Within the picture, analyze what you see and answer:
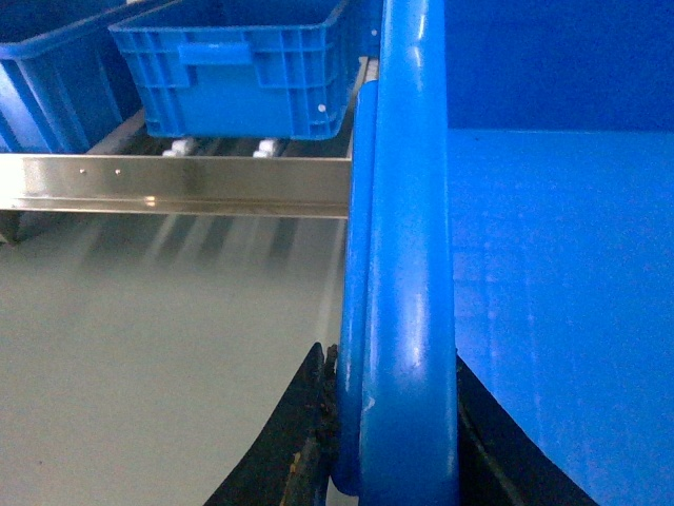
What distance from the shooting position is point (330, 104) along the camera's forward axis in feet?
2.112

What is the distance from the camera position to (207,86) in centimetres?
62.6

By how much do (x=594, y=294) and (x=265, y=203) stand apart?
0.494 m

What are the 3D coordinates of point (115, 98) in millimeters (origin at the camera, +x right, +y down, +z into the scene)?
(-376, -265, 681)

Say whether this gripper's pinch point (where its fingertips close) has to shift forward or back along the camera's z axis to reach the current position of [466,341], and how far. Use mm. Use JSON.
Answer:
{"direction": "forward", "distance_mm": 132}

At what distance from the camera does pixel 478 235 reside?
0.263 m

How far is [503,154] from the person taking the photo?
0.946ft

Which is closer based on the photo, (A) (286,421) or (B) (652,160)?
(A) (286,421)

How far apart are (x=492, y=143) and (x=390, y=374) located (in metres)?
0.260

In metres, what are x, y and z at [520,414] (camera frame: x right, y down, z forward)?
(0.087, 0.077, 0.212)

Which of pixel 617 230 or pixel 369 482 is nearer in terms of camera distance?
pixel 369 482

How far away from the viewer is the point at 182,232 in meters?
1.018

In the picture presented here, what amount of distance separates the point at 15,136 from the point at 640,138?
78.7 centimetres

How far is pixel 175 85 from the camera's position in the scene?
24.79 inches

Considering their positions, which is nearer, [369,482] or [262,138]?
[369,482]

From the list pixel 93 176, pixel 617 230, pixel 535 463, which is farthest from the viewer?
pixel 93 176

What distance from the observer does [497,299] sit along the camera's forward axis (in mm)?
243

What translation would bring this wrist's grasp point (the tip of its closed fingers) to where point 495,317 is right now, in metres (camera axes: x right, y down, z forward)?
(0.074, 0.008, 0.138)

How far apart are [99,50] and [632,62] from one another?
0.714m

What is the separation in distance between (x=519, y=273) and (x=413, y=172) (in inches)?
7.35

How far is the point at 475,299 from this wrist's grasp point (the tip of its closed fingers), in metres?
0.157

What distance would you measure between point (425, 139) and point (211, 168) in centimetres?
56.8

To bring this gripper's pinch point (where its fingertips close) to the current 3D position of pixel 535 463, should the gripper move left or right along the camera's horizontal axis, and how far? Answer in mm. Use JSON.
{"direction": "right", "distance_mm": 20}

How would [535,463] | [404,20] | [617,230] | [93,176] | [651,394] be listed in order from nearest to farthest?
[535,463] → [404,20] → [651,394] → [617,230] → [93,176]

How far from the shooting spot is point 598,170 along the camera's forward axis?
0.910 ft

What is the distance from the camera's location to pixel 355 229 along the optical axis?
0.088 m

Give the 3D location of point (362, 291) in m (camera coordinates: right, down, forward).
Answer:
(0.003, 0.006, 0.083)
